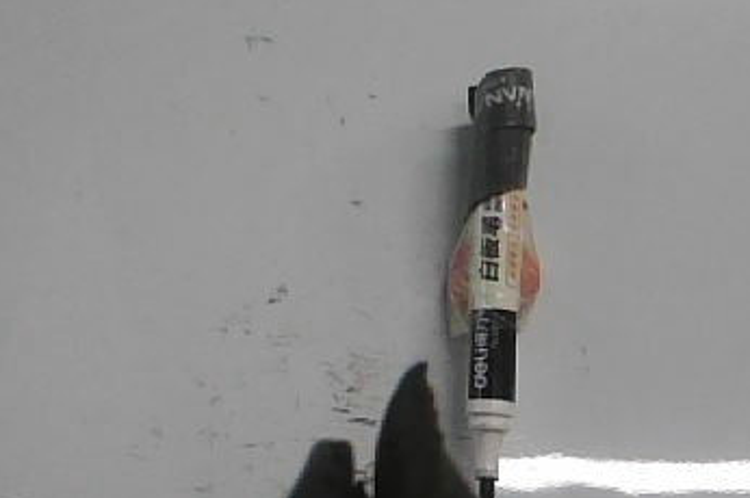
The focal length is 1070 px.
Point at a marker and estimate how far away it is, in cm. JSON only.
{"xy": [495, 271], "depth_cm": 32.6}
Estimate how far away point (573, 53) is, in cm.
36.9
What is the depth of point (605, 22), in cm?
37.2
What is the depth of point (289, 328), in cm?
34.8
